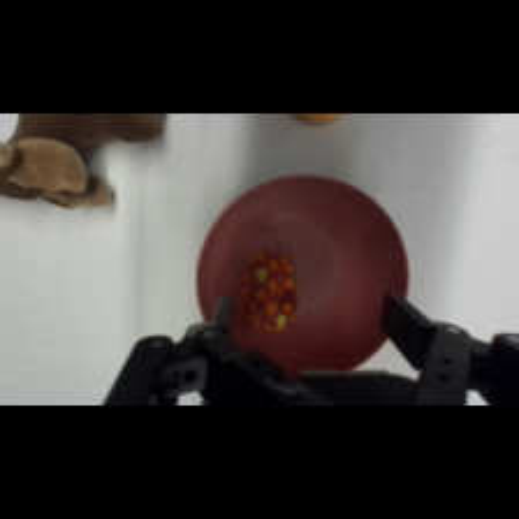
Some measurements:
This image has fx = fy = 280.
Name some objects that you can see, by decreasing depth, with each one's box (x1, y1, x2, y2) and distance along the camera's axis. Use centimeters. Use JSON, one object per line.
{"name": "red bowl", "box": [197, 176, 408, 375], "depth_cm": 27.9}
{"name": "brown plush toy", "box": [0, 114, 162, 209], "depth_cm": 22.0}

